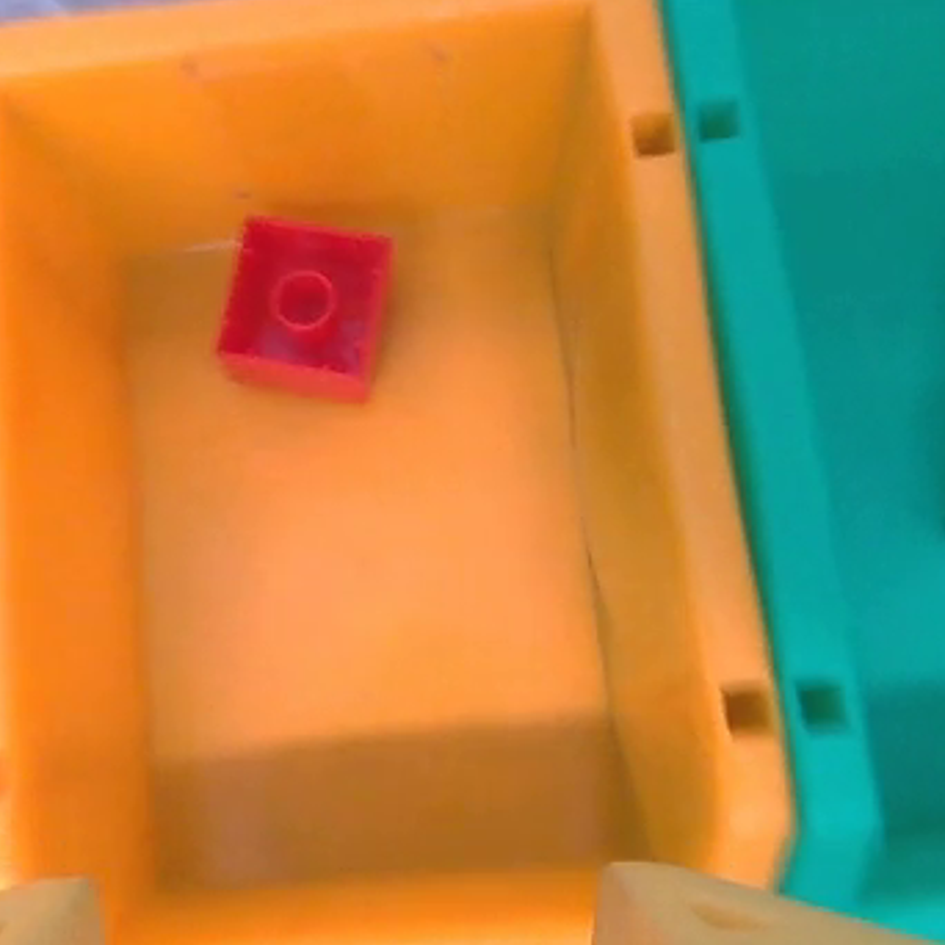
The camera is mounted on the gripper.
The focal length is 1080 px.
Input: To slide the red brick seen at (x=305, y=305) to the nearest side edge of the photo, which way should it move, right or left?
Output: left
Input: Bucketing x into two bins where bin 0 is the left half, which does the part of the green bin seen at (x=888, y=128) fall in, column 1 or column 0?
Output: column 1
